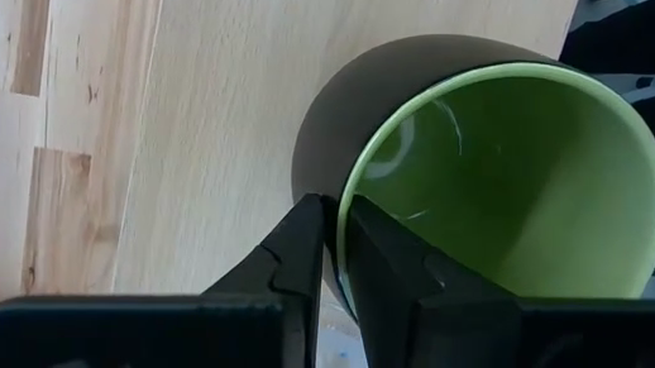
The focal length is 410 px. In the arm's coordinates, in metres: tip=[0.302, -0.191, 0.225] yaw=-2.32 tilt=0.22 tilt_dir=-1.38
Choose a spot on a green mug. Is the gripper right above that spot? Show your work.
Green mug: pixel (489, 184)
Where the gripper would land: (298, 150)
Error right in the image ≈ 0.066 m
Error up in the image ≈ -0.004 m
Image right, in the arm's axes = (cos(yaw), sin(yaw)) = (cos(-2.32), sin(-2.32)) = (-0.681, -0.732)
Image up, in the arm's axes = (-sin(yaw), cos(yaw)) = (0.732, -0.681)
Move = error right × image right + error up × image up = 0.066 × (-0.681, -0.732) + (-0.004) × (0.732, -0.681) = (-0.048, -0.046) m
Goal = tip + move = (0.302, -0.191) + (-0.048, -0.046) = (0.254, -0.237) m
Distance to move = √((-0.048)² + (-0.046)²) = 0.066 m
Lined up (within 0.02 m)? 0.066 ≥ 0.02, so no
